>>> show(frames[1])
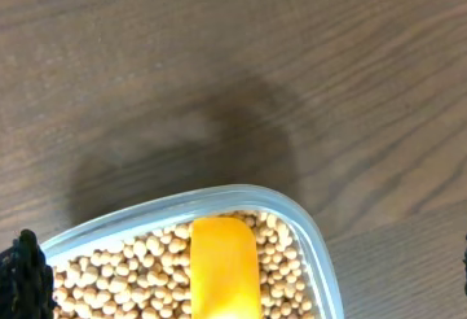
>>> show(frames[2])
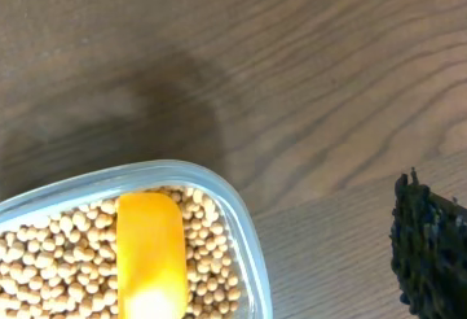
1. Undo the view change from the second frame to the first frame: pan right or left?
right
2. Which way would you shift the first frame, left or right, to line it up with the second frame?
left
